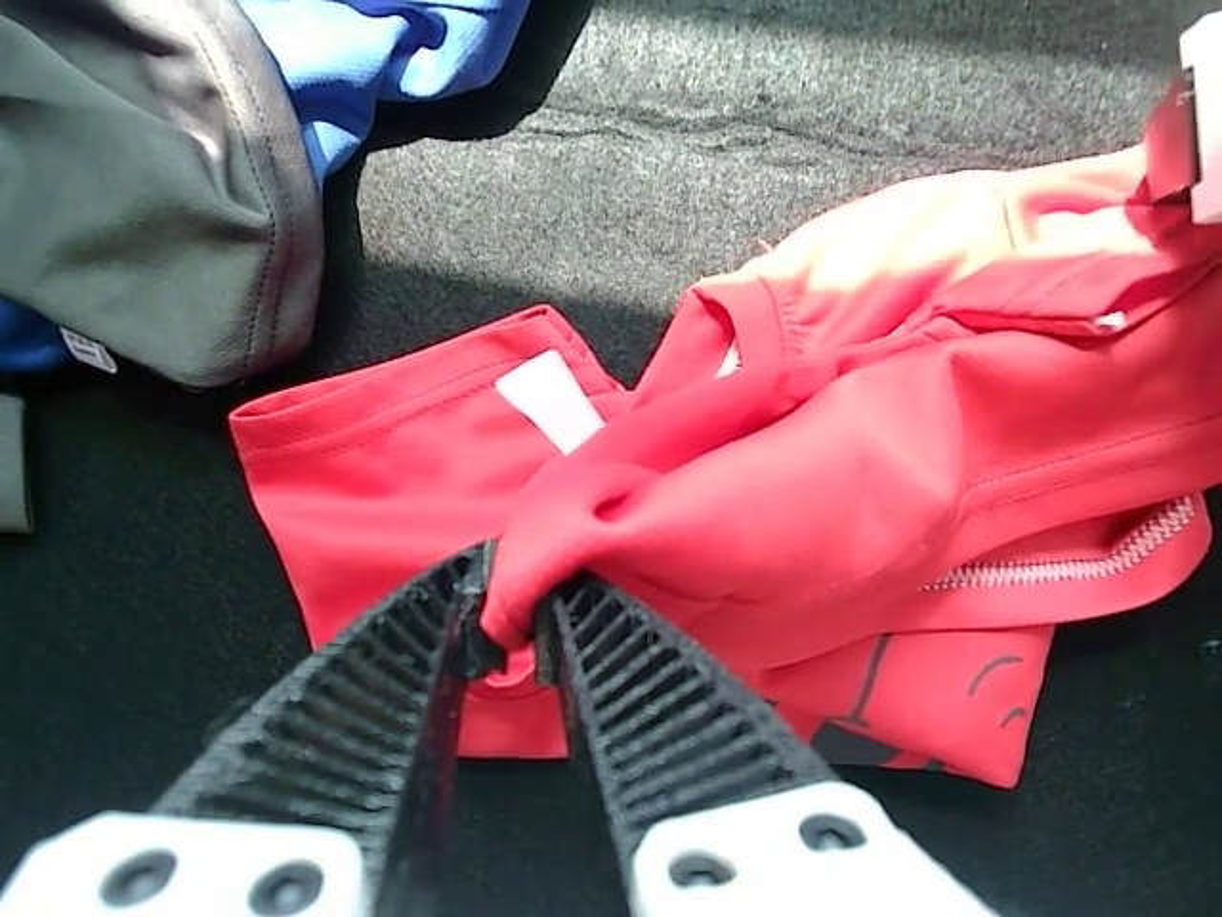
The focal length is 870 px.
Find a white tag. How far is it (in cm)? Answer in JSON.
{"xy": [541, 386], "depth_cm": 24.6}
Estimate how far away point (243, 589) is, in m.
0.273
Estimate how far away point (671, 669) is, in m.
0.103
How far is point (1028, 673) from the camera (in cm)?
20.3
